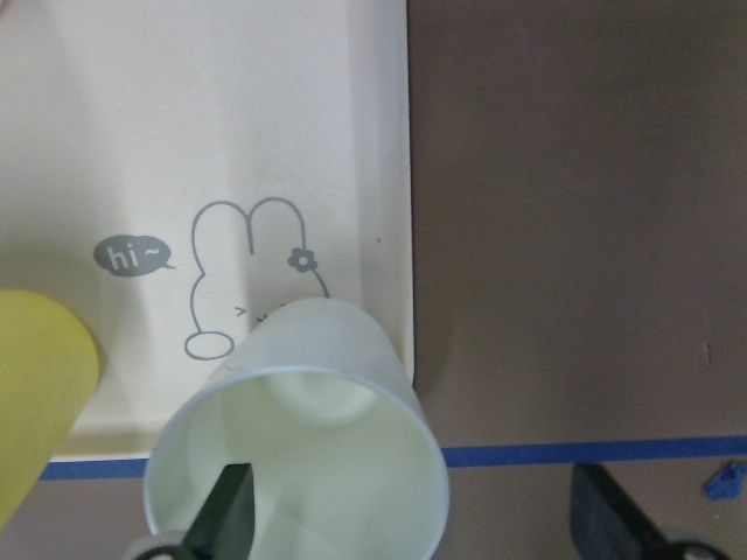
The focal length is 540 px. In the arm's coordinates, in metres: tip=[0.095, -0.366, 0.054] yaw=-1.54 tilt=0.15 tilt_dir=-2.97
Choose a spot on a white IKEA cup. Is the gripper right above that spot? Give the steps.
White IKEA cup: pixel (312, 403)
Where the gripper would land: (418, 476)
Gap right in the image ≈ -0.037 m
Gap up in the image ≈ -0.008 m, ignoring height (the point only appears above the landing spot because of the viewpoint)
Image right, in the arm's axes = (cos(yaw), sin(yaw)) = (cos(-1.54), sin(-1.54)) = (0.031, -1.000)
Image up, in the arm's axes = (-sin(yaw), cos(yaw)) = (1.000, 0.031)
Move = gap right × image right + gap up × image up = -0.037 × (0.031, -1.000) + (-0.008) × (1.000, 0.031) = (-0.009, 0.037) m
Target = tip + move = (0.095, -0.366) + (-0.009, 0.037) = (0.086, -0.329) m
Distance to move = √((-0.009)² + 0.037²) = 0.038 m
Lined up (within 0.02 m)? 0.038 ≥ 0.02, so no
